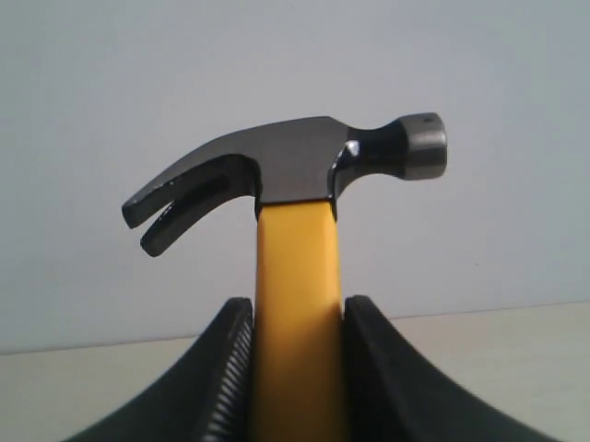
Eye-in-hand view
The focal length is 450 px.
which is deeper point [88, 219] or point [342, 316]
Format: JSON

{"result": "point [88, 219]"}

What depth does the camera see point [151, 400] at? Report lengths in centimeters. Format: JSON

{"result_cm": 7.2}

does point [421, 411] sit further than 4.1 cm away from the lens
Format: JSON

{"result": true}

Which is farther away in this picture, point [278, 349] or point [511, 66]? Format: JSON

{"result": "point [511, 66]"}

